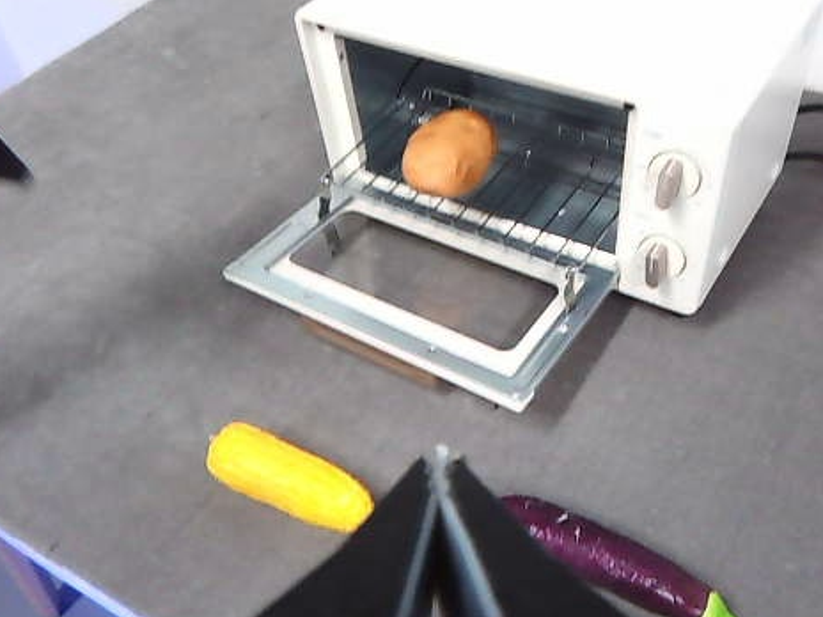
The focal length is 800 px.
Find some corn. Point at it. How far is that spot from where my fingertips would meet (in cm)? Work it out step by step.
Where the fingertips would meet: pixel (444, 476), depth ≈ 13.4 cm
Corn: pixel (250, 461), depth ≈ 54.9 cm
Ahead = object depth - fingertip depth = 54.9 - 13.4 = 41.5 cm
Right of the fingertips ≈ -13.3 cm
Down from the fingertips ≈ 7.0 cm
Total distance = √(ahead² + right² + down²) = √(41.5² + (-13.3)² + 7.0²) = 44.1 cm
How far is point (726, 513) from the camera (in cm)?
54.0
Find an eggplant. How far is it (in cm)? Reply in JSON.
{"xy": [602, 555], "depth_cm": 48.9}
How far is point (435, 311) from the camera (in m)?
0.686
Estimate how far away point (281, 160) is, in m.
0.844
